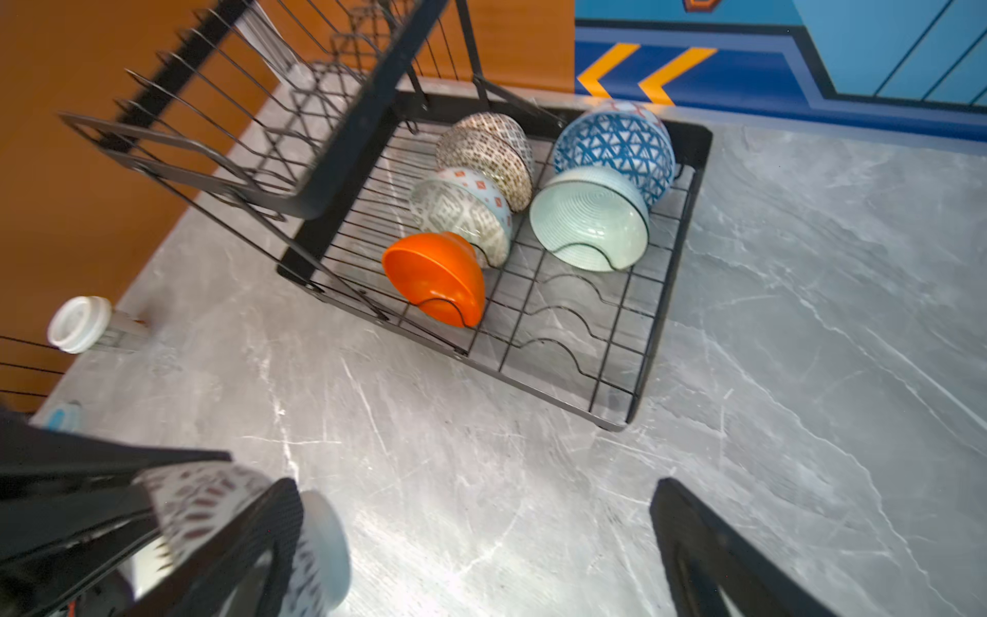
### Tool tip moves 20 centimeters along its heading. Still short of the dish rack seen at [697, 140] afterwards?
Yep.

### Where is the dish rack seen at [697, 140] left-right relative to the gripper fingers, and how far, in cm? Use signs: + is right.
21.7

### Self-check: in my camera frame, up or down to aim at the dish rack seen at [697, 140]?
up

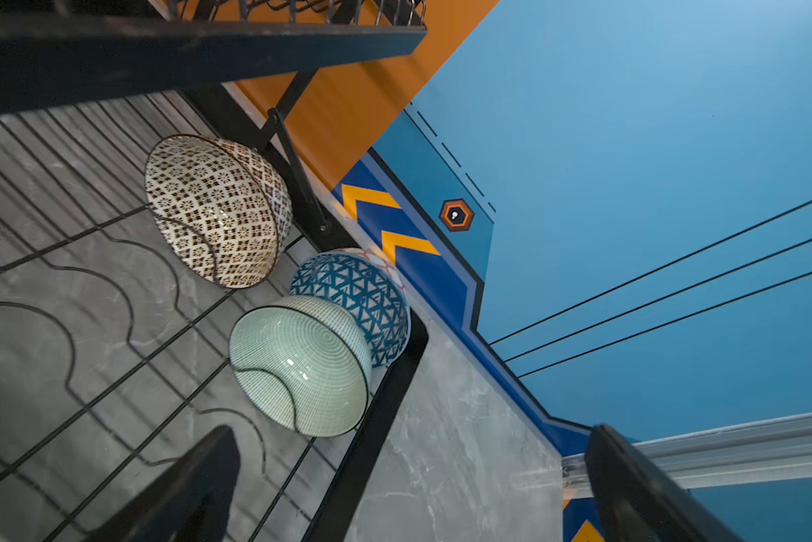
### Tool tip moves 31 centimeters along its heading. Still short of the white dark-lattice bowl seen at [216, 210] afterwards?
Nope.

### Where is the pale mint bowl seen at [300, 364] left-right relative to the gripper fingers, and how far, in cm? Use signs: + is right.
-10.0

